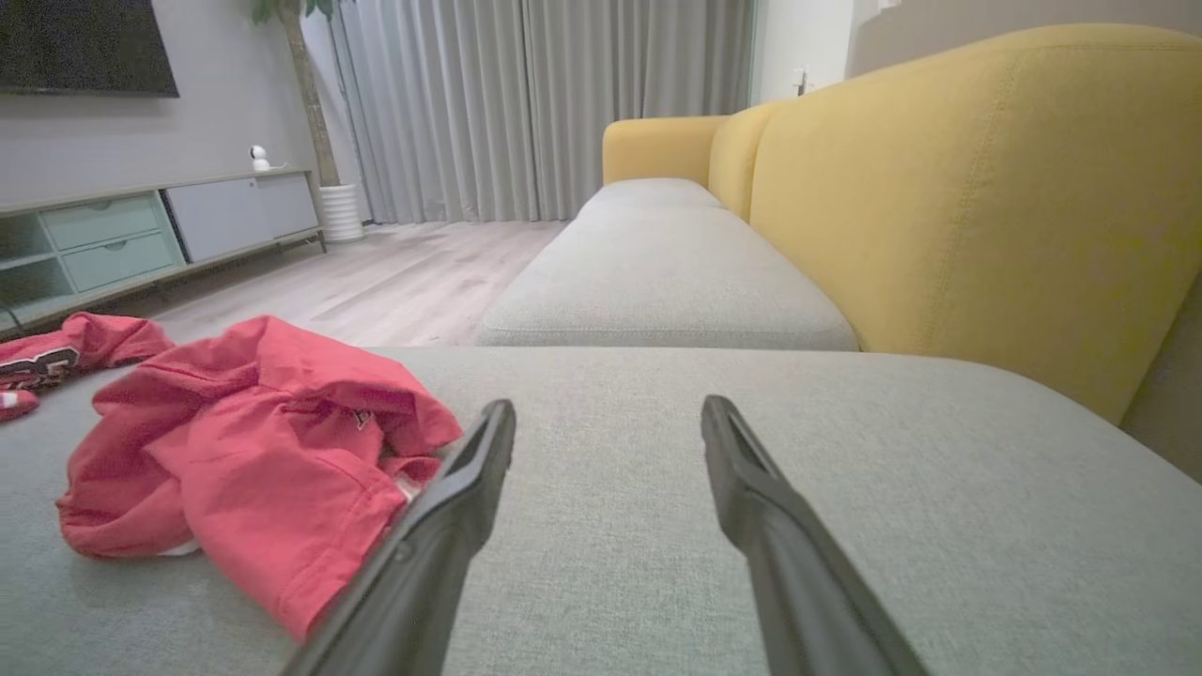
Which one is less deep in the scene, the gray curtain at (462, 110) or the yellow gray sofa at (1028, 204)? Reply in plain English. Checking the gray curtain at (462, 110) against the yellow gray sofa at (1028, 204), the one with less depth is the yellow gray sofa.
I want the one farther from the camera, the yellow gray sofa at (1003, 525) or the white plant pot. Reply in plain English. Measured from the camera, the farther of the yellow gray sofa at (1003, 525) and the white plant pot is the white plant pot.
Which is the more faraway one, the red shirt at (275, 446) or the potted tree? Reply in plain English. Between the red shirt at (275, 446) and the potted tree, the more distant from the lens is the potted tree.
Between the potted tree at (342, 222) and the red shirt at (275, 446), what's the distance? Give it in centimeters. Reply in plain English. The distance of the potted tree at (342, 222) from the red shirt at (275, 446) is about 347.9 centimetres.
